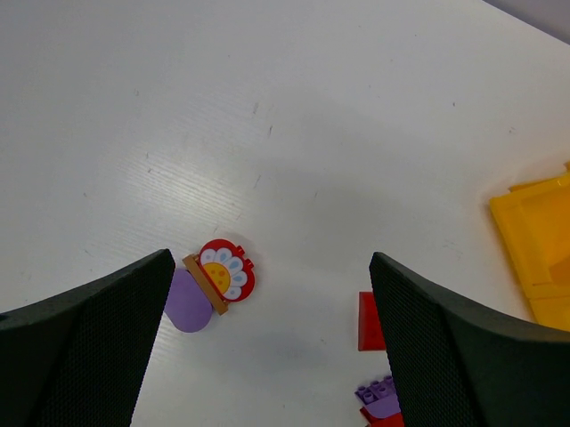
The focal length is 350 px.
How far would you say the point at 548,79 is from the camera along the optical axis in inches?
17.30

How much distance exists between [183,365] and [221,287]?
9.3 centimetres

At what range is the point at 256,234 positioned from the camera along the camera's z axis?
36.8 centimetres

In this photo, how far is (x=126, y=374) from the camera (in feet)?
0.353

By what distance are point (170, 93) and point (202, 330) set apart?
0.248 metres

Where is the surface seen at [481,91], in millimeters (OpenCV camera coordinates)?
(242, -153, 423)

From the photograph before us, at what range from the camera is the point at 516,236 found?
0.378 m

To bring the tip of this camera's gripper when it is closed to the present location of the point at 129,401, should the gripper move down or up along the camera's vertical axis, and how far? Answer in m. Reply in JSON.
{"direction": "down", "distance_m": 0.042}

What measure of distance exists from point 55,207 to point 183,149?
13.6cm

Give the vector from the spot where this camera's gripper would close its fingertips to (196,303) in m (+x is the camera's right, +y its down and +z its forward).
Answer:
(-0.075, 0.064, 0.174)

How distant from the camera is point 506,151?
0.422m

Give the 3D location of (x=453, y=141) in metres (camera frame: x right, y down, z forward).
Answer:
(0.202, -0.088, 0.412)

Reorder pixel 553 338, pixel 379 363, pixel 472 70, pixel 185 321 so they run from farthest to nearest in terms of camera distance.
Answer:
1. pixel 472 70
2. pixel 379 363
3. pixel 185 321
4. pixel 553 338

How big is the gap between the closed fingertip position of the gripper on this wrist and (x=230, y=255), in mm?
189

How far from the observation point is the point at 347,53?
399 mm

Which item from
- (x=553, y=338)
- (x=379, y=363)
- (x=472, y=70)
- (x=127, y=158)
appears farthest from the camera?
(x=472, y=70)

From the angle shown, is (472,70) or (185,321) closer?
(185,321)

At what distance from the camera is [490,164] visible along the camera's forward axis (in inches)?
16.42

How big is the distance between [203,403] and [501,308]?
13.82 inches

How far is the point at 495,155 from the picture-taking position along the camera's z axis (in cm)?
41.9

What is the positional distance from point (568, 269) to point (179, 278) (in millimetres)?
423

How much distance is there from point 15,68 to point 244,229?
27.8 cm

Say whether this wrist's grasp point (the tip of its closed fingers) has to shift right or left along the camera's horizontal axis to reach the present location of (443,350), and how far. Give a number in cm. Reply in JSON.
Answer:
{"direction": "right", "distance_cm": 4.3}

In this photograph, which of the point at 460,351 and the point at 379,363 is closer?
the point at 460,351

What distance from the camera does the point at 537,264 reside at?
0.372 metres

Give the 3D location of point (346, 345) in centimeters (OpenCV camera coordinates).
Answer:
(6.7, 14.0, 37.3)

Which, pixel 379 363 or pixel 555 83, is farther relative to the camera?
pixel 555 83
